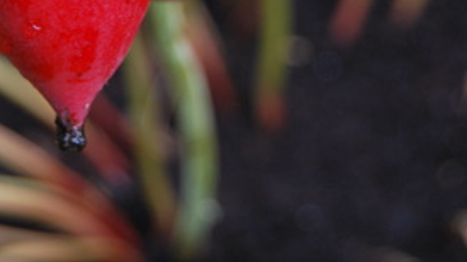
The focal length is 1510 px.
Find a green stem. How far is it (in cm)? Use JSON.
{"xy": [189, 130], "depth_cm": 31.2}
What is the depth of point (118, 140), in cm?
36.8
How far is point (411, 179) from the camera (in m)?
0.35
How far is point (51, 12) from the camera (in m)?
0.22
